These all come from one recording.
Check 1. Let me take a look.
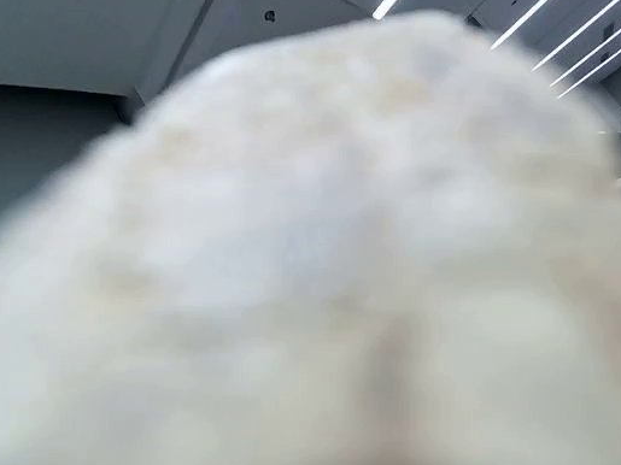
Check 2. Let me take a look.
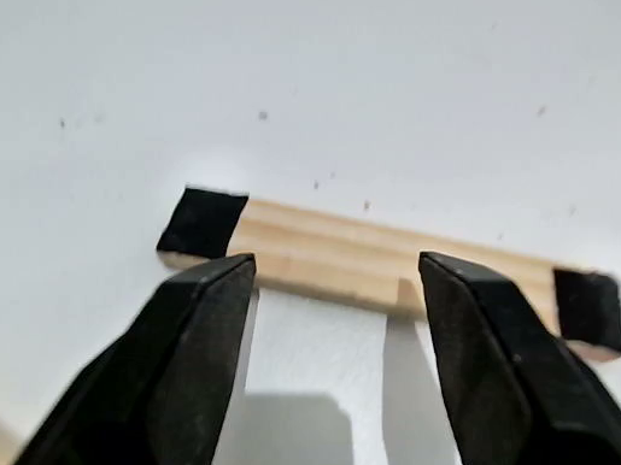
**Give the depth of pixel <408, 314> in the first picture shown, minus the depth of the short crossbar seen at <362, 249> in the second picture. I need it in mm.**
-68 millimetres.

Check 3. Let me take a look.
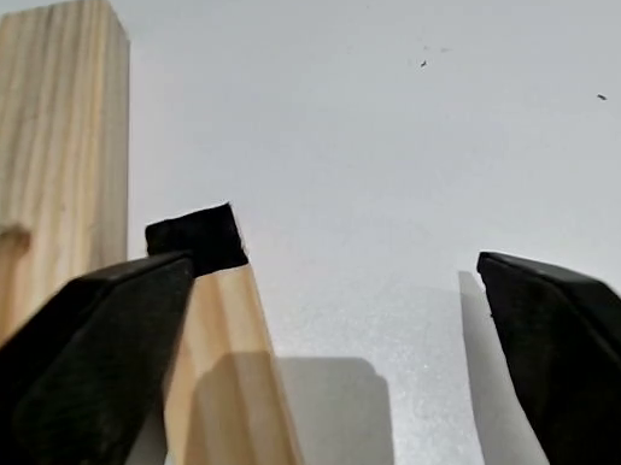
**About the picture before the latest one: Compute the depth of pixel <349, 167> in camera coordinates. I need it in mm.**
137 millimetres.

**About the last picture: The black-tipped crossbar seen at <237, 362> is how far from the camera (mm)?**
96 millimetres.

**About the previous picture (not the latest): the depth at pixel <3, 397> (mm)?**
104 millimetres.

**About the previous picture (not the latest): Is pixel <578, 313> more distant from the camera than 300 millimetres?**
Nope.

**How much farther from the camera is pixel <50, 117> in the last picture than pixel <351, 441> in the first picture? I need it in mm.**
91 millimetres.

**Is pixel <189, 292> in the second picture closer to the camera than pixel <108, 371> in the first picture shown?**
Nope.

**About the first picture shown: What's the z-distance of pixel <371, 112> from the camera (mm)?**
73 millimetres.

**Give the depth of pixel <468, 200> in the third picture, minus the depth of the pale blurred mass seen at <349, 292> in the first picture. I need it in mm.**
64 millimetres.

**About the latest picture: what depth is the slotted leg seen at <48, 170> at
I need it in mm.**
121 millimetres.

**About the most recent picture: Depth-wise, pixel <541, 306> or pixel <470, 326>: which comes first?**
Pixel <541, 306>.

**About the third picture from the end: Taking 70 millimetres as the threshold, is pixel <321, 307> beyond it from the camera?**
Nope.

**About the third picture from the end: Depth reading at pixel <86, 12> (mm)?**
1571 millimetres.

